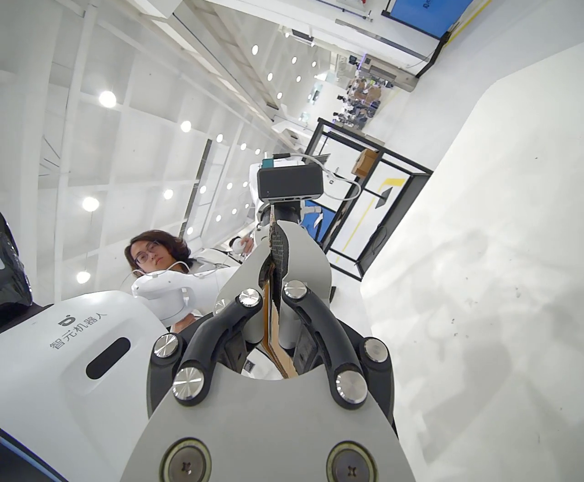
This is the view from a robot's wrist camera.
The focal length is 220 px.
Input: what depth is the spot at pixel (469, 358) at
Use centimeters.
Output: 24.1cm
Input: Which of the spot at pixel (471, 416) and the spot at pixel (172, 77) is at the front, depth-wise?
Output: The spot at pixel (471, 416)
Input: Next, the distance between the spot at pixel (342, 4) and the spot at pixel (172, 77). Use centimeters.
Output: 282.3cm
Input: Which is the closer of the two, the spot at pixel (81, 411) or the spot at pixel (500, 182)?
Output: The spot at pixel (81, 411)
